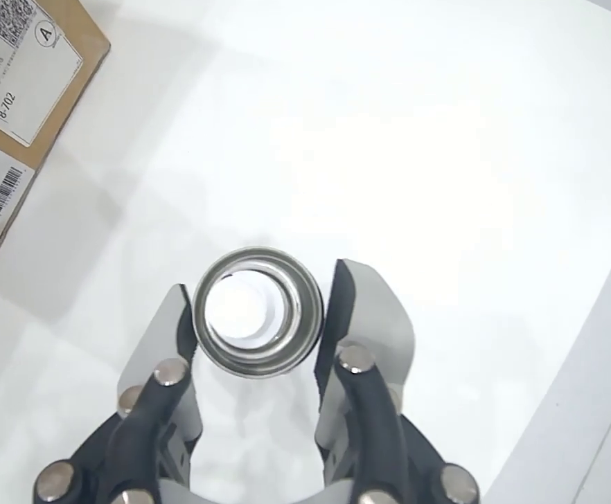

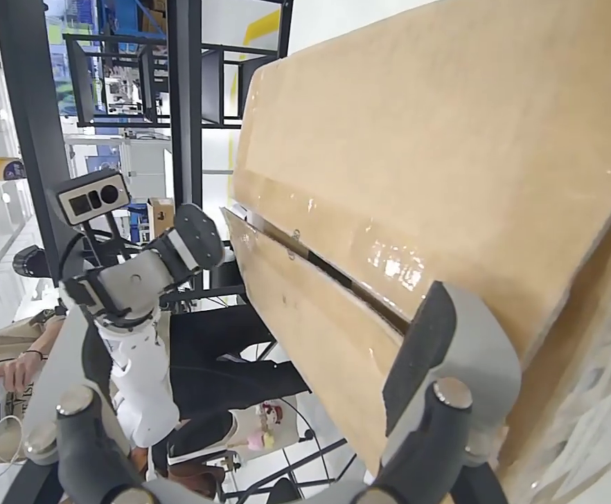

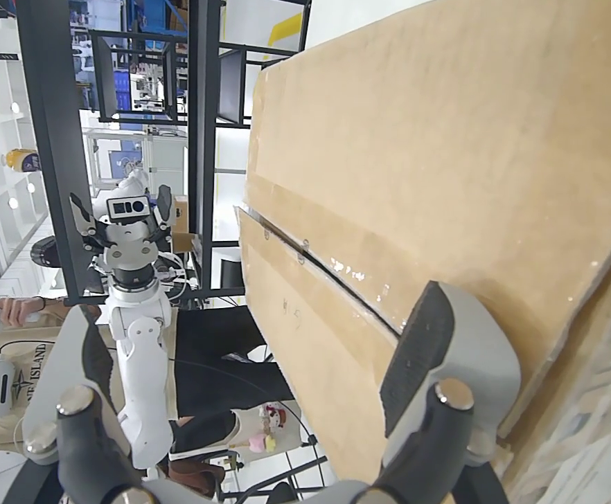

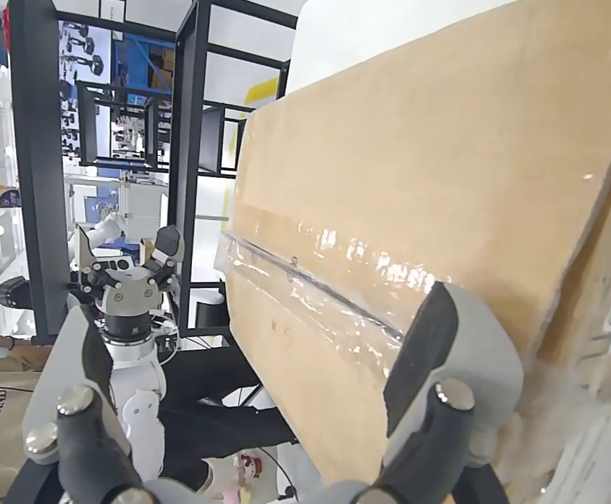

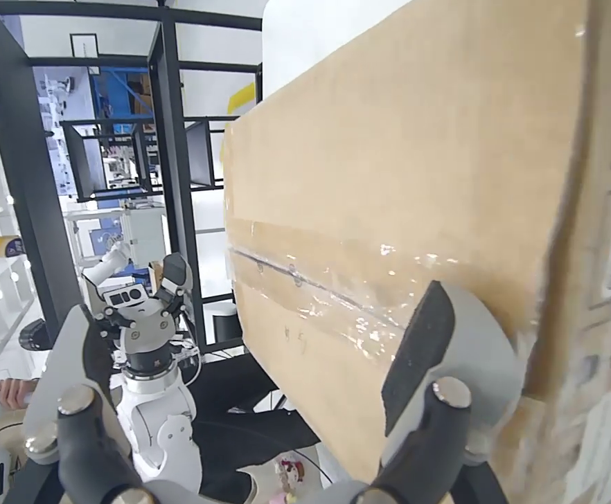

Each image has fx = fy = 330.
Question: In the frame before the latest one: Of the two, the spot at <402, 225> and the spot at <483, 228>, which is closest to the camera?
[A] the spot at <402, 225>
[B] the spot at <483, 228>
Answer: B

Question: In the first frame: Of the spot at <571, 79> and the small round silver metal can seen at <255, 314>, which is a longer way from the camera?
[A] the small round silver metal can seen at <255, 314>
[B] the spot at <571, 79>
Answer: B

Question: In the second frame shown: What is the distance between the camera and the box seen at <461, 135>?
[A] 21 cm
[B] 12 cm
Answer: B

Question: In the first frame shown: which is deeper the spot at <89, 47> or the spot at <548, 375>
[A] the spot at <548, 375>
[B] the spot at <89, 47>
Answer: B

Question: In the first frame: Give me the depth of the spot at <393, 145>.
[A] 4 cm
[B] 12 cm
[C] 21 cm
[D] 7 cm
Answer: C

